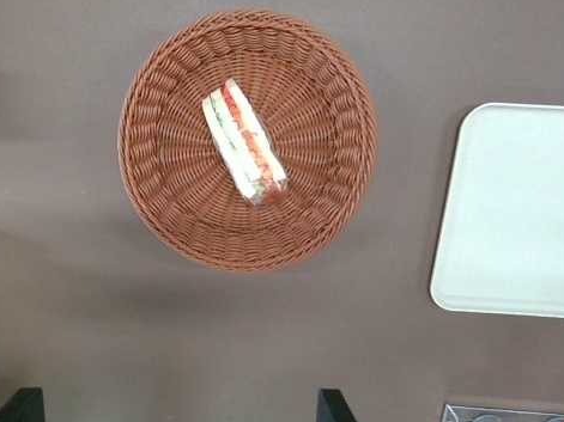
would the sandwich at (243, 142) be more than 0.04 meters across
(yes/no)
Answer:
yes
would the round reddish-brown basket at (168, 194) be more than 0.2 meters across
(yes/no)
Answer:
yes
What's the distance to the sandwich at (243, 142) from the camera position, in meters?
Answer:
0.487 meters
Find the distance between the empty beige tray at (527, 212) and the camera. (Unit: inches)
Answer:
22.8 inches
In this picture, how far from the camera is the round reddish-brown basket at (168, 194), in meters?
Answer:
0.586 meters
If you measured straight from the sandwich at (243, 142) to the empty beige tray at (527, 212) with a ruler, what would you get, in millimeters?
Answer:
380 millimeters
